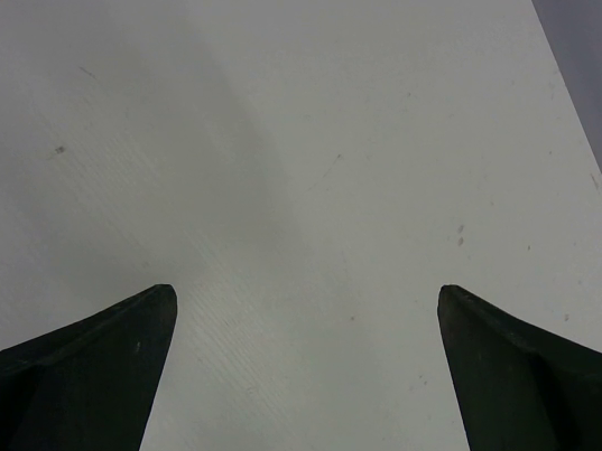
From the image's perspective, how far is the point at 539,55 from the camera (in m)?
0.459

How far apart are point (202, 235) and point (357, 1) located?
0.227m

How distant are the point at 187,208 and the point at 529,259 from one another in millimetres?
342

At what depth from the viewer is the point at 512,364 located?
8.9 cm

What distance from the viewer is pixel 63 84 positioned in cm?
25.7

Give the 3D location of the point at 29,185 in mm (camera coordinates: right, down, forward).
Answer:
(-148, -22, 246)

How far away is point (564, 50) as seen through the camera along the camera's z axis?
1.552 ft

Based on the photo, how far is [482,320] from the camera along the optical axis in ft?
0.350

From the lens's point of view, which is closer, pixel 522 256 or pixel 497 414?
pixel 497 414

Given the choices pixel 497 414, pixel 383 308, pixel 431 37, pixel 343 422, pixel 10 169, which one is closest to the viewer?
pixel 497 414

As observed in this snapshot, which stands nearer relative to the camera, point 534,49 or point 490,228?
point 490,228

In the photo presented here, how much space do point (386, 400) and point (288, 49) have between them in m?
0.279

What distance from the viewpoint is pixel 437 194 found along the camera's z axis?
37.9 cm

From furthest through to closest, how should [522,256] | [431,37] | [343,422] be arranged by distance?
[522,256] > [431,37] > [343,422]

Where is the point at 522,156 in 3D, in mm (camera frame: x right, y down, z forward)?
(227, -71, 436)

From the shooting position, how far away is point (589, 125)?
1.614ft

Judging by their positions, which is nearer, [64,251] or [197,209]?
[64,251]

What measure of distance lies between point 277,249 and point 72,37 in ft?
0.577

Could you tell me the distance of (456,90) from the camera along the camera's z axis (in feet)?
1.306

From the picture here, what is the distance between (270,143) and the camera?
0.311 meters

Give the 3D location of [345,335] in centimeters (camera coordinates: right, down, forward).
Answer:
(3.4, 8.3, 32.7)

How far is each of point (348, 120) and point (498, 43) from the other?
0.208 meters

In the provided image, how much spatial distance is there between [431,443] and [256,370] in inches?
7.04
